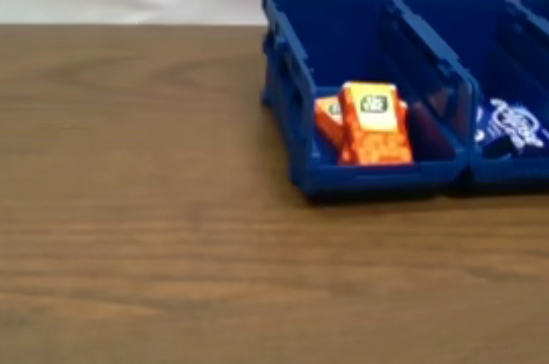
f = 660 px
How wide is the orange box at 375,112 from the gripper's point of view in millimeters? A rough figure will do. 39 mm
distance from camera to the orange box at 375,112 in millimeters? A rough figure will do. 413 mm
